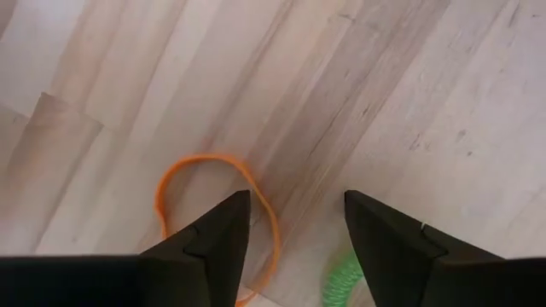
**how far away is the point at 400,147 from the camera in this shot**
Looks like 3.8 inches.

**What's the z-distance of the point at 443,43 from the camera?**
The depth is 3.6 inches.

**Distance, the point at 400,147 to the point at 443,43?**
The distance is about 1.5 inches.

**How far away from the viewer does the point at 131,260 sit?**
It's about 1.4 inches away.

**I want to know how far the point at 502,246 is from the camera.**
Roughly 3.9 inches from the viewpoint.

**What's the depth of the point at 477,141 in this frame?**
It's roughly 3.8 inches from the lens.

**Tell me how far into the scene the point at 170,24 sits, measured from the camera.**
It's about 3.7 inches away.

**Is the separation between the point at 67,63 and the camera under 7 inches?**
Yes

